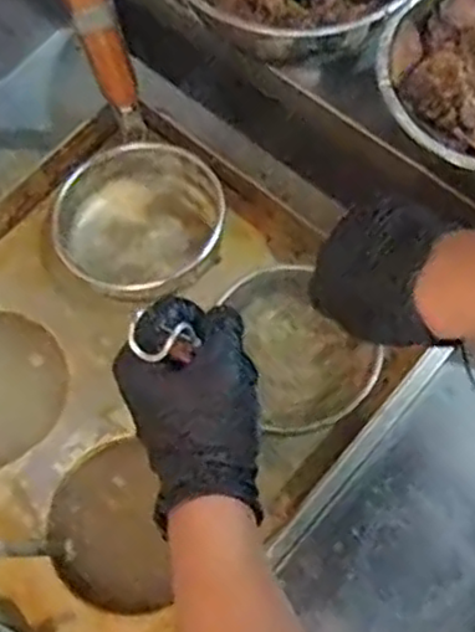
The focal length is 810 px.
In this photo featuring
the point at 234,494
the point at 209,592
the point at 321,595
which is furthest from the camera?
the point at 321,595

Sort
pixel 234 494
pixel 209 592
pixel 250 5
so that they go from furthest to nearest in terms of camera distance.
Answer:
pixel 250 5
pixel 234 494
pixel 209 592

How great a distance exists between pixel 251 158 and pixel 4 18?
0.24m

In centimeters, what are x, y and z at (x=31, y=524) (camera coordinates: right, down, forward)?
(-14.5, 14.8, 57.9)

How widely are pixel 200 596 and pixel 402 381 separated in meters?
0.29

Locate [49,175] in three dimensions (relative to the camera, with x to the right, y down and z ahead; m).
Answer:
(-0.149, -0.111, 0.673)

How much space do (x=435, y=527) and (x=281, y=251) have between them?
24.6 cm

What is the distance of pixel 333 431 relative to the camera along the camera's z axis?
599 millimetres

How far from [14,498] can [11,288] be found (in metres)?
0.17

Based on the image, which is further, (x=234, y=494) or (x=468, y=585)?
(x=468, y=585)

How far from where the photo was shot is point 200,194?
696 millimetres

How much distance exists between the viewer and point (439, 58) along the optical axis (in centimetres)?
57.2

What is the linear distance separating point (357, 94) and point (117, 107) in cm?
19.1

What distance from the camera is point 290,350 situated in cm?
64.9

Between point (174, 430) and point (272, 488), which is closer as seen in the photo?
point (174, 430)

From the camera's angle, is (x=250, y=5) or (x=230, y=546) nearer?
(x=230, y=546)

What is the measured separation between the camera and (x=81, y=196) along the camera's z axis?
27.59 inches

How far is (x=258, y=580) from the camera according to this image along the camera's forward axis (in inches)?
14.90

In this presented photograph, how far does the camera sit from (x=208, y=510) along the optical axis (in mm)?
402

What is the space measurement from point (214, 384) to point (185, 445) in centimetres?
3.6

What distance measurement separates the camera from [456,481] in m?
0.59

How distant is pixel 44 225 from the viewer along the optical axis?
26.39 inches

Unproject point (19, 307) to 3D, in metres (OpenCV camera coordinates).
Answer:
(-0.171, -0.006, 0.658)
